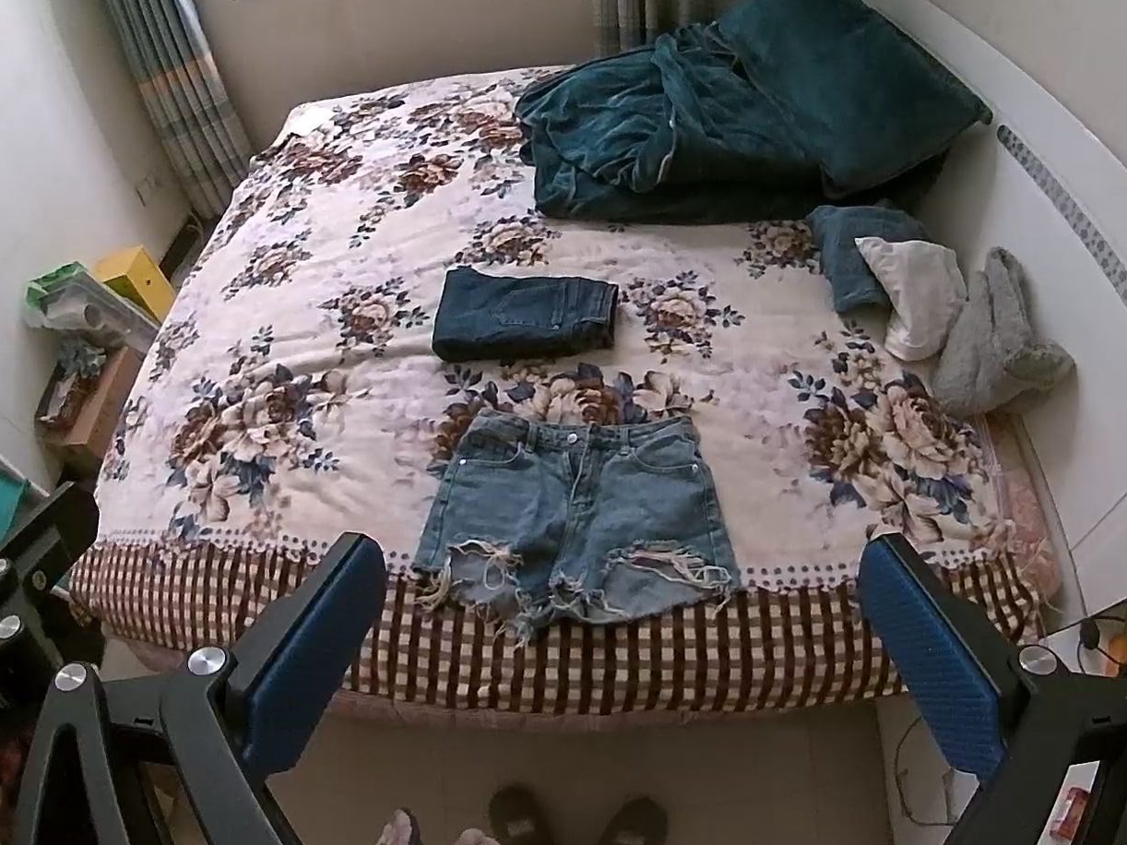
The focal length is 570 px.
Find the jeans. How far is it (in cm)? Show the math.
Pixel: (587, 523)
Opposite edges: (421, 540), (714, 487)
Size in the image = sqrt((714 - 421)^2 + (540 - 487)^2) = 298 px
Actual size: about 42.9 cm
Distance = focal length * actual size / size in the image = 570 * 42.9 / 298 = 82.1 cm
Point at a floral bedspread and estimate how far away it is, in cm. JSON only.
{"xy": [295, 410], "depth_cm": 88.3}
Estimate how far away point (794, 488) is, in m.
0.81
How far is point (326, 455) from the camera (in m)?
0.83
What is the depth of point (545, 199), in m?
1.16
